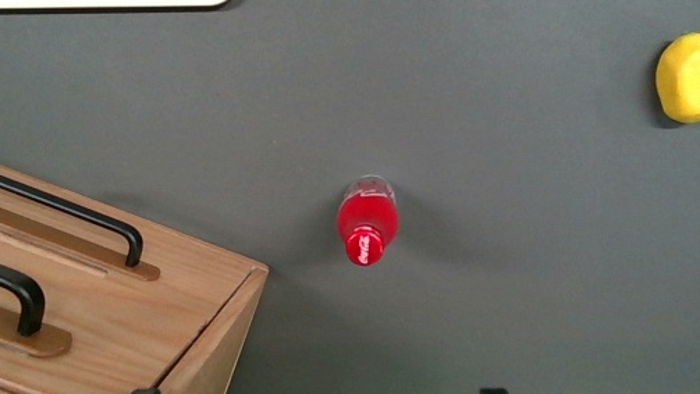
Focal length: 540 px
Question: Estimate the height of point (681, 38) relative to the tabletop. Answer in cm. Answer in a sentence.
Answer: Relative to the tabletop, the height of point (681, 38) is 2.0 centimetres.

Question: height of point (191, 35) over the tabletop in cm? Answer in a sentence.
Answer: Relative to the tabletop, the height of point (191, 35) is 0.0 centimetres.

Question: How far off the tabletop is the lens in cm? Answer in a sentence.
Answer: The camera is 55.0 centimetres above the tabletop.

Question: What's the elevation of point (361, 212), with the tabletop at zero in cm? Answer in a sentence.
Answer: Measured up from the tabletop, point (361, 212) is at 13.7 centimetres.

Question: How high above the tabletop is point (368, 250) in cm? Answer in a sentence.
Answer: Point (368, 250) is 18.4 centimetres above the tabletop.

